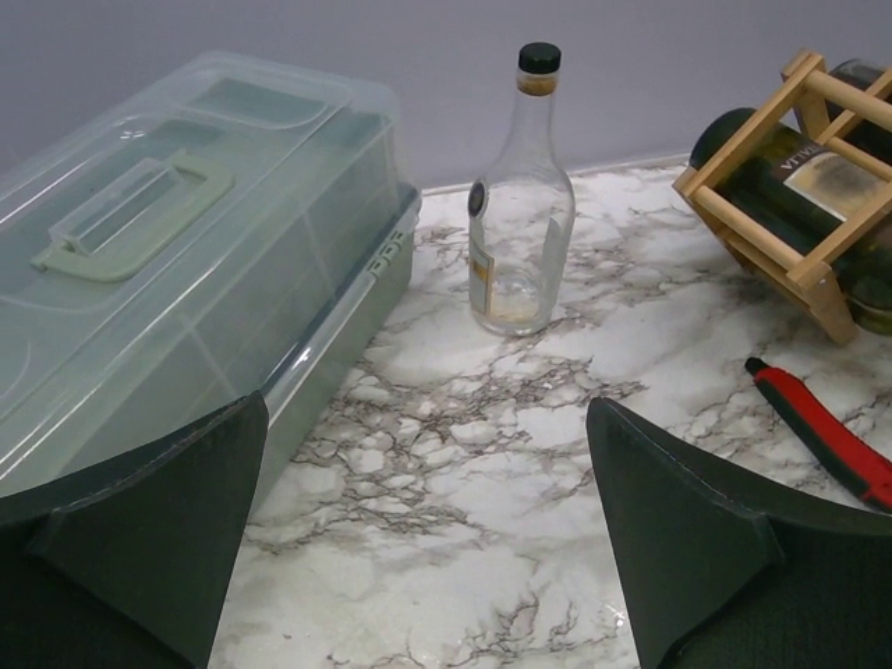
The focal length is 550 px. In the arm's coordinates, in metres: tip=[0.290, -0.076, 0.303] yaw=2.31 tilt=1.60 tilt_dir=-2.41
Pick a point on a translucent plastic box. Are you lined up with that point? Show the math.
Translucent plastic box: pixel (205, 250)
Going straight down, the gripper lands at: (446, 653)
Error right in the image ≈ -0.134 m
Error up in the image ≈ 0.160 m
Image right, in the arm's axes = (cos(yaw), sin(yaw)) = (cos(2.31), sin(2.31)) = (-0.674, 0.739)
Image up, in the arm's axes = (-sin(yaw), cos(yaw)) = (-0.739, -0.674)
Move = error right × image right + error up × image up = -0.134 × (-0.674, 0.739) + 0.160 × (-0.739, -0.674) = (-0.028, -0.207) m
Target = tip + move = (0.290, -0.076) + (-0.028, -0.207) = (0.262, -0.283) m
Length of the move = √((-0.028)² + (-0.207)²) = 0.209 m
Lined up (within 0.02 m)? 0.209 ≥ 0.02, so no
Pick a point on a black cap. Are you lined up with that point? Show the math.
Black cap: pixel (540, 56)
Going straight down, the gripper lands at: (446, 653)
Error right in the image ≈ 0.067 m
Error up in the image ≈ 0.296 m
Image right, in the arm's axes = (cos(yaw), sin(yaw)) = (cos(2.31), sin(2.31)) = (-0.674, 0.739)
Image up, in the arm's axes = (-sin(yaw), cos(yaw)) = (-0.739, -0.674)
Move = error right × image right + error up × image up = 0.067 × (-0.674, 0.739) + 0.296 × (-0.739, -0.674) = (-0.264, -0.150) m
Target = tip + move = (0.290, -0.076) + (-0.264, -0.150) = (0.026, -0.226) m
Length of the move = √((-0.264)² + (-0.150)²) = 0.304 m
Lined up (within 0.02 m)? 0.304 ≥ 0.02, so no
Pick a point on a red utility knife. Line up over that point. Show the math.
Red utility knife: pixel (856, 466)
Going straight down, the gripper lands at: (446, 653)
Error right in the image ≈ 0.324 m
Error up in the image ≈ 0.122 m
Image right, in the arm's axes = (cos(yaw), sin(yaw)) = (cos(2.31), sin(2.31)) = (-0.674, 0.739)
Image up, in the arm's axes = (-sin(yaw), cos(yaw)) = (-0.739, -0.674)
Move = error right × image right + error up × image up = 0.324 × (-0.674, 0.739) + 0.122 × (-0.739, -0.674) = (-0.309, 0.157) m
Target = tip + move = (0.290, -0.076) + (-0.309, 0.157) = (-0.019, 0.081) m
Length of the move = √((-0.309)² + 0.157²) = 0.347 m
Lined up already (within 0.02 m)? 0.347 ≥ 0.02, so no
